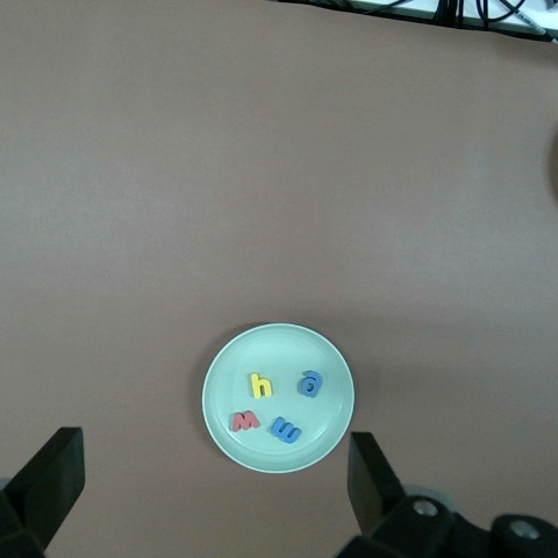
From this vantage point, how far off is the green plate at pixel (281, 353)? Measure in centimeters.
61 cm

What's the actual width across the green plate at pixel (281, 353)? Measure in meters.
0.20 m

